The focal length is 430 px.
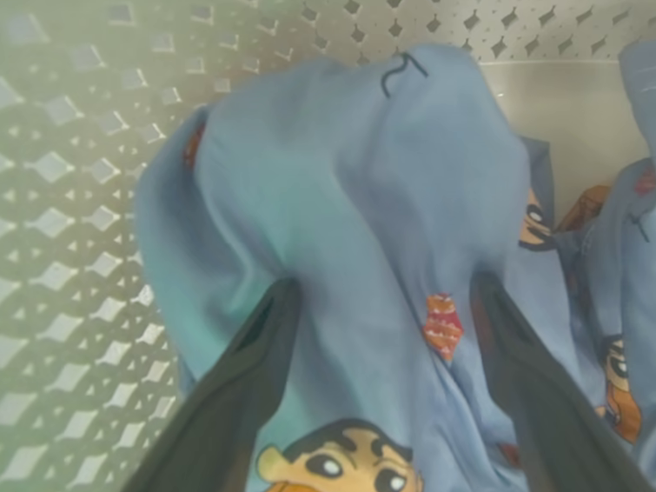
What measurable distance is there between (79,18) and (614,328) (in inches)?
6.26

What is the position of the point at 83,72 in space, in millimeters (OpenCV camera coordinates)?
(-61, -44, 113)

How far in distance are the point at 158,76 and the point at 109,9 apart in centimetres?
3.0

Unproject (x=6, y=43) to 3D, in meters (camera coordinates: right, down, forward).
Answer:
(-0.067, -0.042, 0.094)

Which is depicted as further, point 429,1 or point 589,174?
point 589,174

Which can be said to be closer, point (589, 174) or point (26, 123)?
point (26, 123)

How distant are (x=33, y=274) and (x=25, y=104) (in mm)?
42

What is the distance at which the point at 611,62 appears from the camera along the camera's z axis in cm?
14.7

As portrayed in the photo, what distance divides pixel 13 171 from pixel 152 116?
0.043 meters

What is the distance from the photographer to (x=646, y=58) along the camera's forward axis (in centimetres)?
9.1

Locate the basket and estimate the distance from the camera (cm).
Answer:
[103, 169], 13.4 cm

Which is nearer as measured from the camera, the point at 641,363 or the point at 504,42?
the point at 641,363

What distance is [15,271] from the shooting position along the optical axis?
0.115 metres

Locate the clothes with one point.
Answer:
(363, 169)

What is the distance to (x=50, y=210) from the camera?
0.122m

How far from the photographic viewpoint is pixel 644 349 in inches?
4.13

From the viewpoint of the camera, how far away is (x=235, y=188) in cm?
10.1

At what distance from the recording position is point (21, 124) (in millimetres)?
108

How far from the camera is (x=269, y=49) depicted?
0.455 ft
